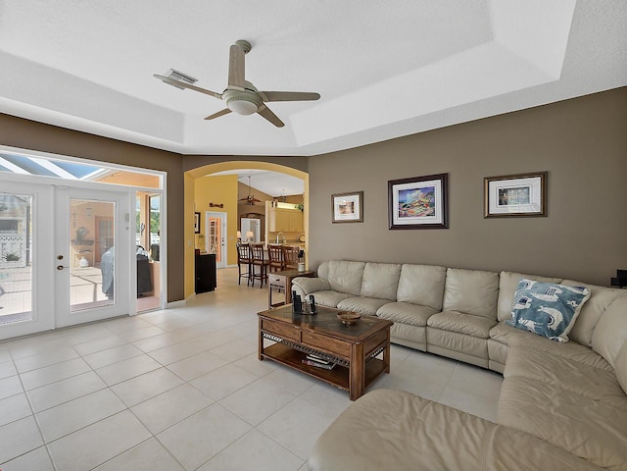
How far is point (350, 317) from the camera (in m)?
2.76
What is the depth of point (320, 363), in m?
2.71
